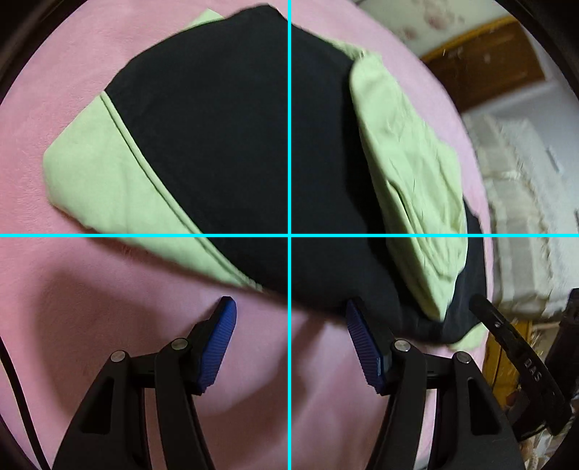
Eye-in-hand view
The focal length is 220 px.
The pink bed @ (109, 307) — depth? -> About 3 inches.
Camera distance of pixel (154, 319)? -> 4 inches.
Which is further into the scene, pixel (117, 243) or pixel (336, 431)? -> That would be pixel (336, 431).
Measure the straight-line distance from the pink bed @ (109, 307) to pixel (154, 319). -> About 1 inch.
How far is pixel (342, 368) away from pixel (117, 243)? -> 7 inches
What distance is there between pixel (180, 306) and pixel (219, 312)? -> Estimated: 1 inch.
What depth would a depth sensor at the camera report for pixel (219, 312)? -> Around 4 inches.
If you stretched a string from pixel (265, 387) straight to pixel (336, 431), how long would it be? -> About 4 inches, straight-line.
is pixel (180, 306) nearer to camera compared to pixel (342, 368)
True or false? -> True.
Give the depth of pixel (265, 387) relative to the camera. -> That's 5 inches.
